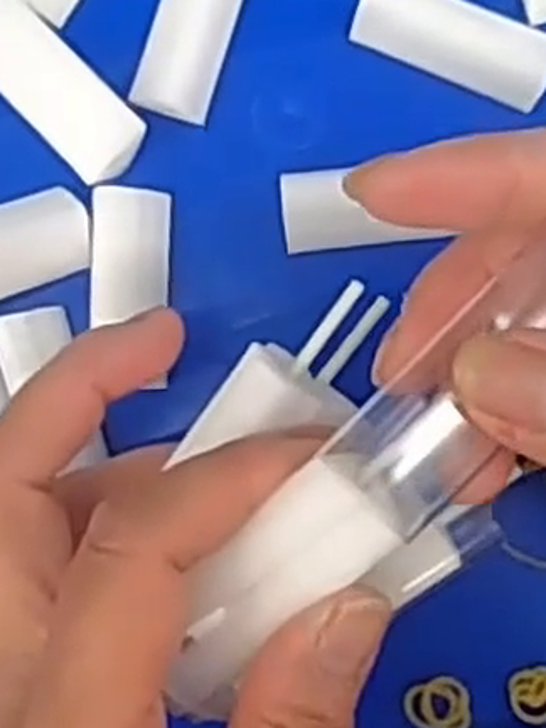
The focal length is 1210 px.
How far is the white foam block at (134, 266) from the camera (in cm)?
27.8
